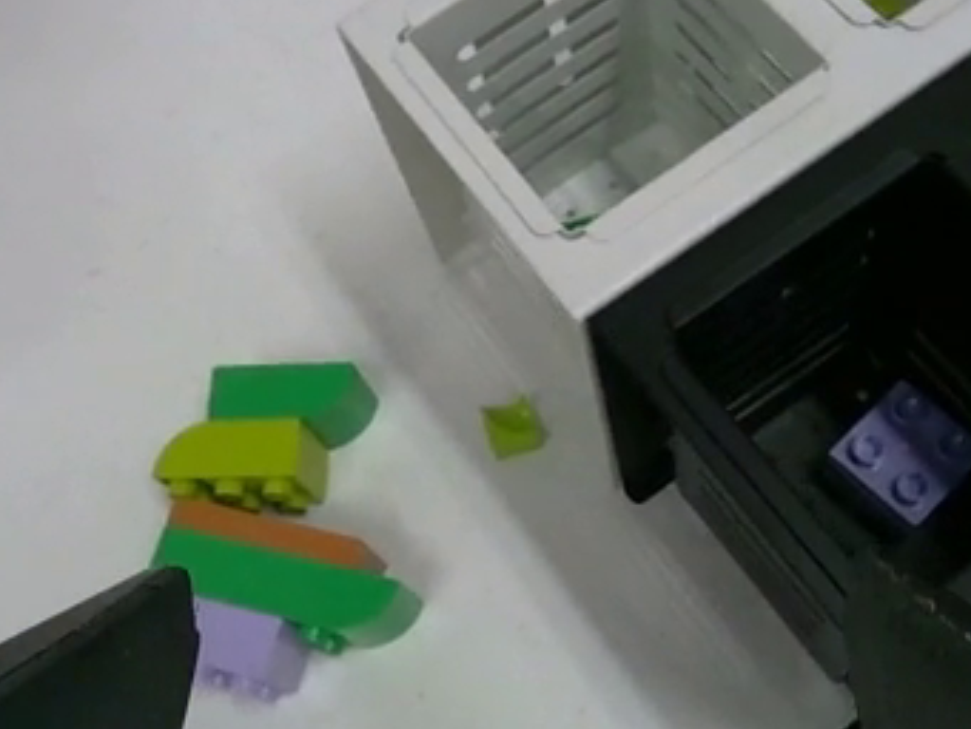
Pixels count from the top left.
Q: To correct an aim that landed on the purple brick at <909, 454> when the green brick at <328, 397> was the target, which way in the image should it move, left or right?
A: Left.
Q: Picture this frame reflected across its horizontal center line. On which side of the green brick at <328, 397>, left or right, does the purple brick at <909, 454> land?
A: Right.
